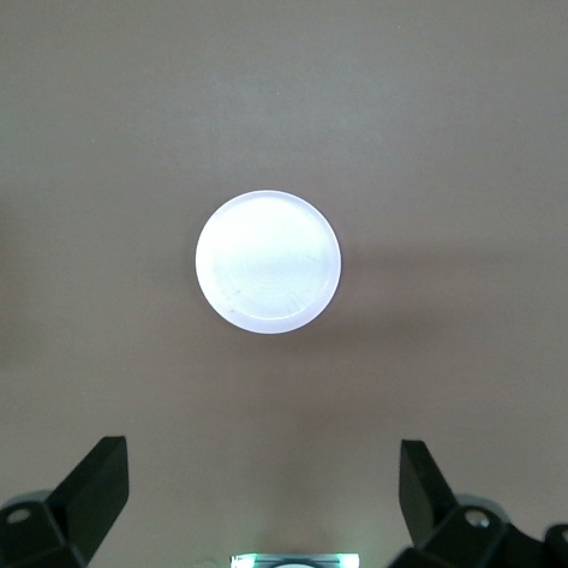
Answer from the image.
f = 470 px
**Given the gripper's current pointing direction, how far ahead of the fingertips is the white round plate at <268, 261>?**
44.7 cm

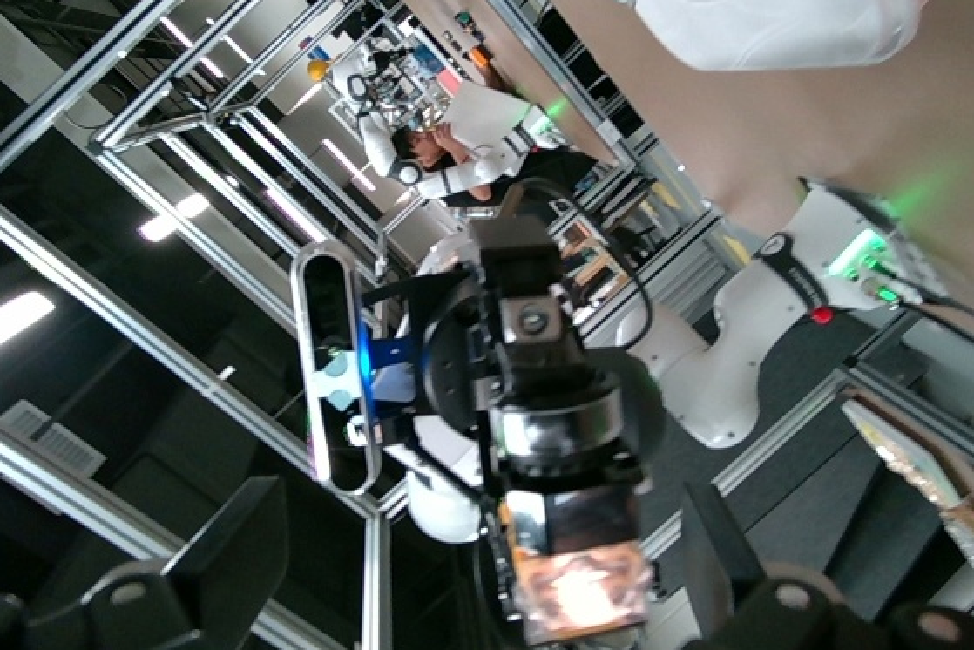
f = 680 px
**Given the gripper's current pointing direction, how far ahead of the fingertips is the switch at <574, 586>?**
9.0 cm

